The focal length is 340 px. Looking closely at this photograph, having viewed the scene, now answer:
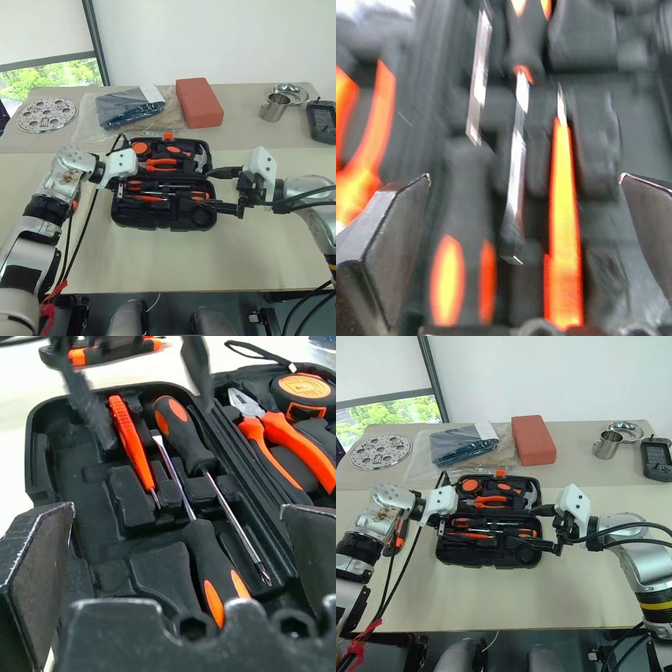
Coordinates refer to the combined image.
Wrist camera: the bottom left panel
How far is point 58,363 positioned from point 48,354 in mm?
12

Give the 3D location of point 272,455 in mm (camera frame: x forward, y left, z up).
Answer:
(260, -80, 37)

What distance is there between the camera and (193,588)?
183 millimetres

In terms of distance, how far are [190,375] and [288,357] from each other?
0.20m

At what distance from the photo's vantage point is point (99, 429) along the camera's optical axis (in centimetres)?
25.0

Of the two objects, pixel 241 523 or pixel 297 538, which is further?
pixel 241 523

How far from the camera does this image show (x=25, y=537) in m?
0.07

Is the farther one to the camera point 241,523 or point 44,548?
point 241,523

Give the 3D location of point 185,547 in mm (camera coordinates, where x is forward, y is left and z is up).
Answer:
(198, -10, -25)

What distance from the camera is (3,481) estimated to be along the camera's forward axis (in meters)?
0.26

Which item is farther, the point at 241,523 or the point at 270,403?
the point at 270,403

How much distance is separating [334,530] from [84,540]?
162 millimetres

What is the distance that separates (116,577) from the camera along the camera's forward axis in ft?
0.63

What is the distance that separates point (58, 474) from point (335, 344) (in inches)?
14.02

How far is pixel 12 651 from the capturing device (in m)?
0.06

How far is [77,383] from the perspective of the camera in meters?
0.23

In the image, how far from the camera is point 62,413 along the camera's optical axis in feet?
0.91
